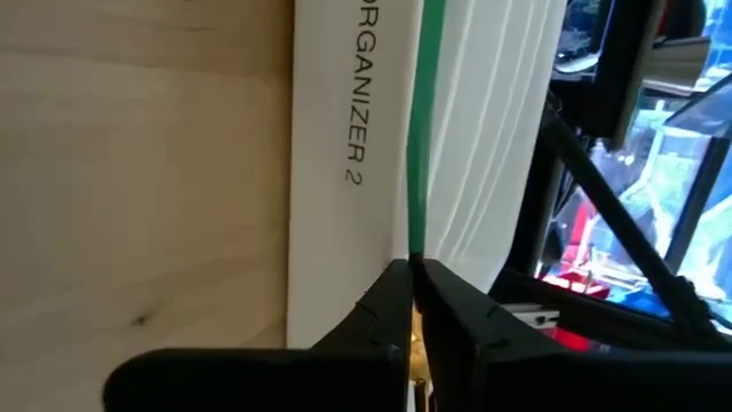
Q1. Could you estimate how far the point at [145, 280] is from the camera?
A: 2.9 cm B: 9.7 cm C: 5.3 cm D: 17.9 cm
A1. B

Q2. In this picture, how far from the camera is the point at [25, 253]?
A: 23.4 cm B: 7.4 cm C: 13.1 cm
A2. B

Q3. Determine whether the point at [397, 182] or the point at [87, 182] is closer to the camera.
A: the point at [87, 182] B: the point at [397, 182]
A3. A

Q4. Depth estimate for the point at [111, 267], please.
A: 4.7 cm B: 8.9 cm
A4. B

